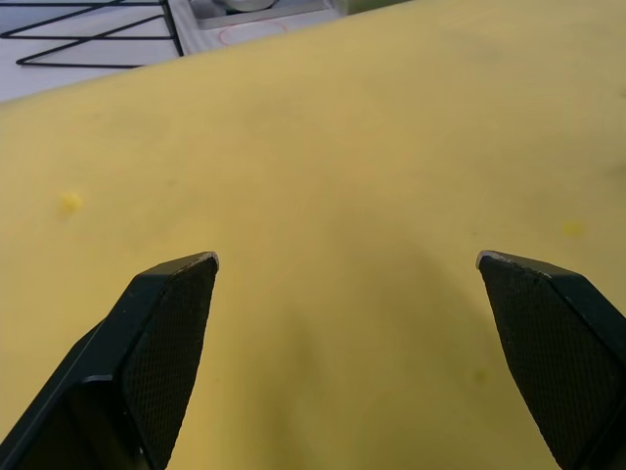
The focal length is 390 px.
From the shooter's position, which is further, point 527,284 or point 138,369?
point 527,284

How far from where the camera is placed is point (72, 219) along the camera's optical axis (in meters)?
0.216

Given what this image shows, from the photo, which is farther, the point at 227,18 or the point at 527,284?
the point at 227,18

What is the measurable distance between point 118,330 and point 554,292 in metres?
0.077

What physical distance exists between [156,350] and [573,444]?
0.243 ft

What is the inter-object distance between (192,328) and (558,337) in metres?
0.072

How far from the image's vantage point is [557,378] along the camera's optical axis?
0.070m

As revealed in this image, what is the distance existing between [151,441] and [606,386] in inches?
2.90

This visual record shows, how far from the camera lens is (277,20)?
1.718 feet

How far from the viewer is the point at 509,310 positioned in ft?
0.285

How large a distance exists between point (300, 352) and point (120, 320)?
3.22 inches

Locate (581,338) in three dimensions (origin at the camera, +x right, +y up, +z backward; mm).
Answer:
(47, -18, -64)

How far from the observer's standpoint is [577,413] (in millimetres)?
65

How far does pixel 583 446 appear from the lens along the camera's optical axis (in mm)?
63

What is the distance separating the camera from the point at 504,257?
0.092 meters

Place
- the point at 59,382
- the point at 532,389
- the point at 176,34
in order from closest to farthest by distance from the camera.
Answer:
the point at 59,382
the point at 532,389
the point at 176,34

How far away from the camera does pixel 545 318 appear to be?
2.90 inches

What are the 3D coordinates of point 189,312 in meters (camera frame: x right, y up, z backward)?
(-0.024, -0.017, -0.081)

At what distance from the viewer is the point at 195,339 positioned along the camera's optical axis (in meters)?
0.084

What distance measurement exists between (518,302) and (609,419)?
28 millimetres

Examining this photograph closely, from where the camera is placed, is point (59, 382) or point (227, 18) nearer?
point (59, 382)

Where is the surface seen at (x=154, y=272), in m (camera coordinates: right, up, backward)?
(-0.030, -0.008, -0.076)

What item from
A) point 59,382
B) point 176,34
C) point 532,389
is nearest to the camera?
point 59,382
